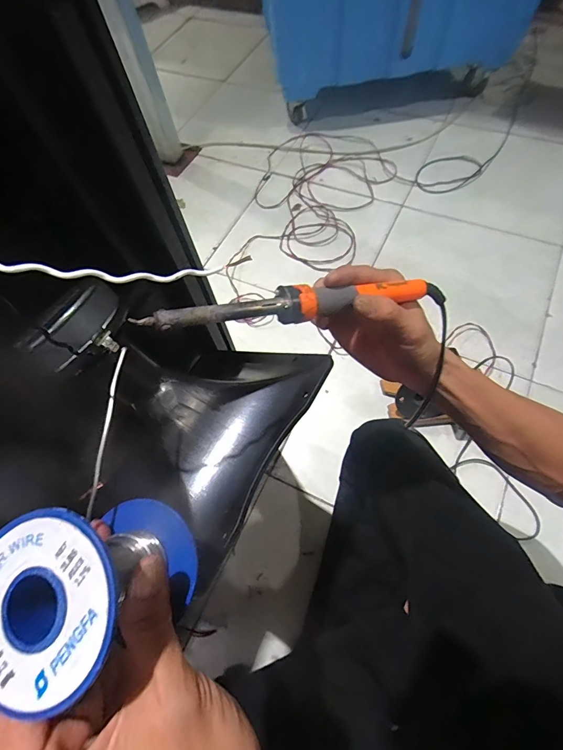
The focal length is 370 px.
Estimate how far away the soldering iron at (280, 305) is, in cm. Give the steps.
Edge pixels: (128, 319), (441, 305)
Physical size across the line of sight ≈ 21.7 cm
Apparent size = √((441 - 128)² + (319 - 305)²) = 313 px
Depth = focal length × physical size / apparent size = 370 × 21.7 / 313 = 25.7 cm
